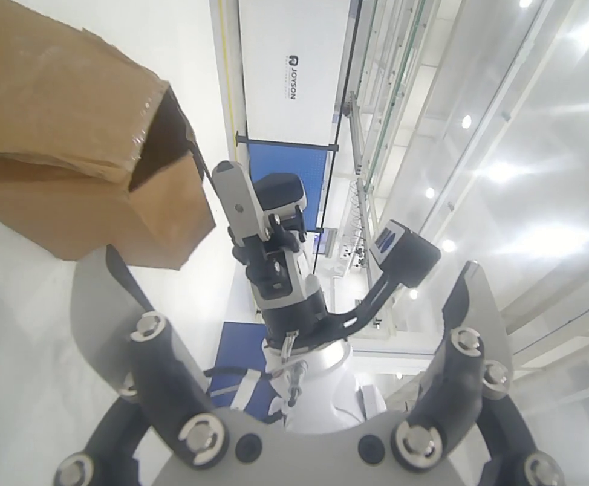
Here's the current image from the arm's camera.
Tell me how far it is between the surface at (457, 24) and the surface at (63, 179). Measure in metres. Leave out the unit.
6.33
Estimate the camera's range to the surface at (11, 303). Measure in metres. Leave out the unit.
0.16
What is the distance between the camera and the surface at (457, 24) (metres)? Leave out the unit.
4.52
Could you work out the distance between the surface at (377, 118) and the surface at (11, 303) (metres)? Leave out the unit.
7.07
